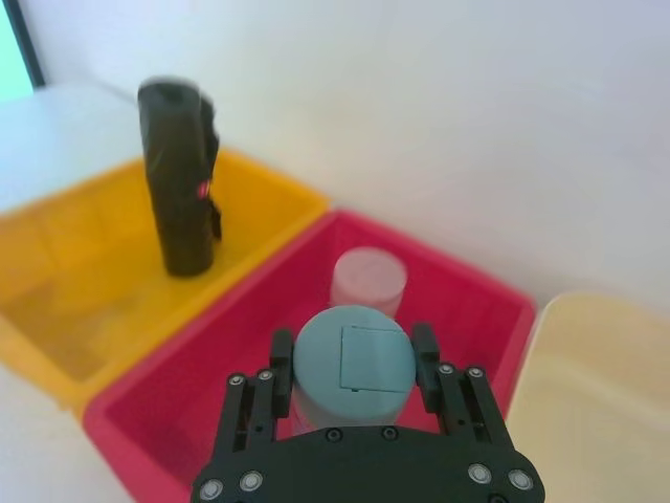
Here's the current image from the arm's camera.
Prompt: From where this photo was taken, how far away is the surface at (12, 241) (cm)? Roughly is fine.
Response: 30 cm.

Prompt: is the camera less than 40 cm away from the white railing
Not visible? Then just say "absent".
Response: absent

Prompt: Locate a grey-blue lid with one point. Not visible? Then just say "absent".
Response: (351, 362)

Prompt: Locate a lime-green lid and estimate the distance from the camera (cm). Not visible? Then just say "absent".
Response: absent

